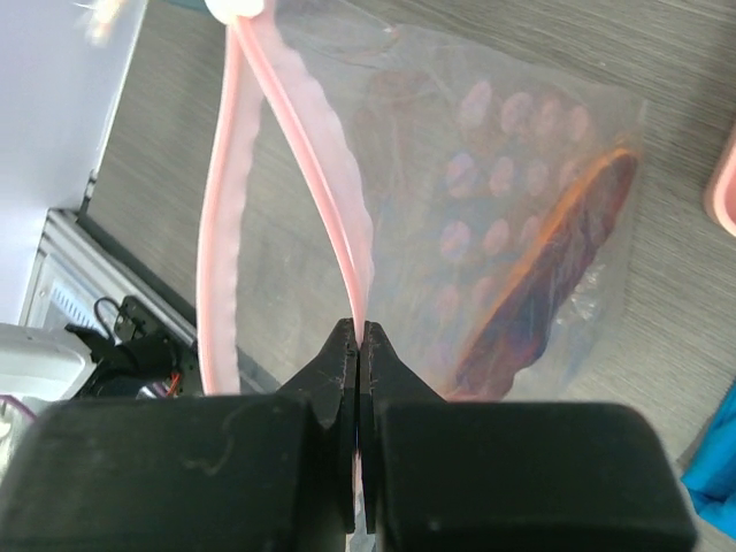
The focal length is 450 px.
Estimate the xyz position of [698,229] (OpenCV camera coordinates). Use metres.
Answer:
(0.251, -0.035, 0.340)

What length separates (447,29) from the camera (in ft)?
1.323

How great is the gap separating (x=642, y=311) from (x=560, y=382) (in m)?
0.090

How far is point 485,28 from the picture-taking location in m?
0.390

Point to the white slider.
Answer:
(236, 9)

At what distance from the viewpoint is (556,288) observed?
0.381 meters

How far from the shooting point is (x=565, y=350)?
0.387 meters

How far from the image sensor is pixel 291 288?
1.674 feet

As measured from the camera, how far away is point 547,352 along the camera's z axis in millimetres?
392

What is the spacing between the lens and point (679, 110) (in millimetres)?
337

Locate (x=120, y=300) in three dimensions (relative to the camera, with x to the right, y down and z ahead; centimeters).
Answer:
(-35.6, 3.6, 63.8)

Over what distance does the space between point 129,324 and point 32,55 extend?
1.182 feet

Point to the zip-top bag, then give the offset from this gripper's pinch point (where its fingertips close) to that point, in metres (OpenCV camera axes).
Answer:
[518,173], offset (0.131, -0.106, 0.239)

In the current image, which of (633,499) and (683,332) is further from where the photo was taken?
(683,332)

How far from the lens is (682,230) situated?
344 millimetres

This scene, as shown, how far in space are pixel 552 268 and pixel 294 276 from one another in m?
0.270

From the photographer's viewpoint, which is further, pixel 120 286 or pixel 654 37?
pixel 120 286

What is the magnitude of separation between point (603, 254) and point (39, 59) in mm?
692

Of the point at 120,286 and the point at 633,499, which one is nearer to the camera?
the point at 633,499

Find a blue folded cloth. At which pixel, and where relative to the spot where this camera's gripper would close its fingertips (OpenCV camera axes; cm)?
[719,460], offset (26.5, 12.1, 18.5)
